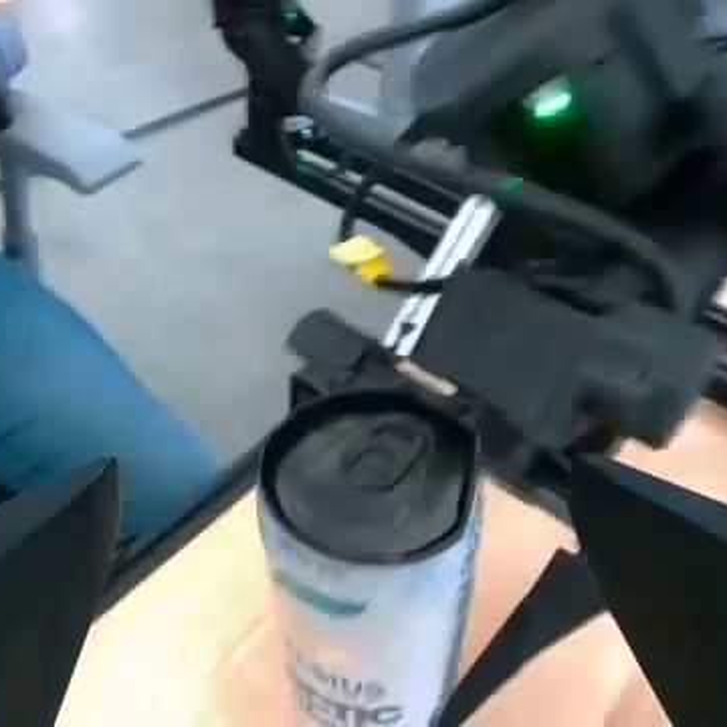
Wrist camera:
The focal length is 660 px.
Along the camera's viewing axis, the black lid is 6 in out.
Along the camera's viewing axis, the canned beverage is 6 in out.
The black lid is approximately 2 in in width.
